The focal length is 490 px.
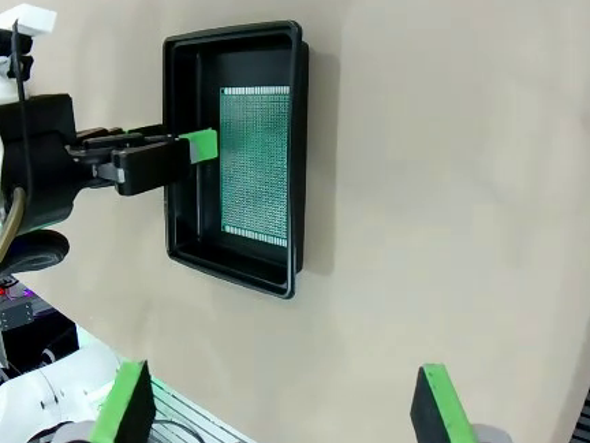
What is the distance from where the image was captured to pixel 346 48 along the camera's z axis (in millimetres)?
309

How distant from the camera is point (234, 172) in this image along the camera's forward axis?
39.3 cm

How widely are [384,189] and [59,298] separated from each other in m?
0.58

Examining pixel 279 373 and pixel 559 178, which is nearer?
pixel 559 178

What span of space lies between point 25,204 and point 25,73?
0.08 metres

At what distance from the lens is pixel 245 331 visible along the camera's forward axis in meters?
0.42

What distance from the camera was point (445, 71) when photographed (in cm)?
27.1

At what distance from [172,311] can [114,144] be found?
22.4 centimetres

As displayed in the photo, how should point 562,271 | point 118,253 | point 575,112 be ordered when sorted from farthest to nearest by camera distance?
1. point 118,253
2. point 562,271
3. point 575,112

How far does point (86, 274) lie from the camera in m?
0.60

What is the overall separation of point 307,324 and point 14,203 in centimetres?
23.1

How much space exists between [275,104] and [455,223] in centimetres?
15.6

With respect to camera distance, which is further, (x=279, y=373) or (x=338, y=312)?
(x=279, y=373)

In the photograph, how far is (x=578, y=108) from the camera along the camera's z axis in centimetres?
22.7

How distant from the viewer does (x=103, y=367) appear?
33.74 inches

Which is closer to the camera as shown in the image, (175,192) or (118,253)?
(175,192)

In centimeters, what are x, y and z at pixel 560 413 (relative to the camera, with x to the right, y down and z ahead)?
(16.7, 11.7, 25.8)

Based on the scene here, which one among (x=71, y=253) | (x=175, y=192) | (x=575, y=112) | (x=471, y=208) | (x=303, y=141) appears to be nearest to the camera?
(x=575, y=112)

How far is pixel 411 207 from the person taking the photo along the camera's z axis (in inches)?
11.92

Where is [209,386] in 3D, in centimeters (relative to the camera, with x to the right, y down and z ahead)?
(-8.6, 16.7, 47.4)

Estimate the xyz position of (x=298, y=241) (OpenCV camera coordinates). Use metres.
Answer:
(0.002, 0.014, 0.342)

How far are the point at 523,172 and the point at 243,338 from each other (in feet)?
0.91

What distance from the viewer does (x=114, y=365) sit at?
87.1 centimetres
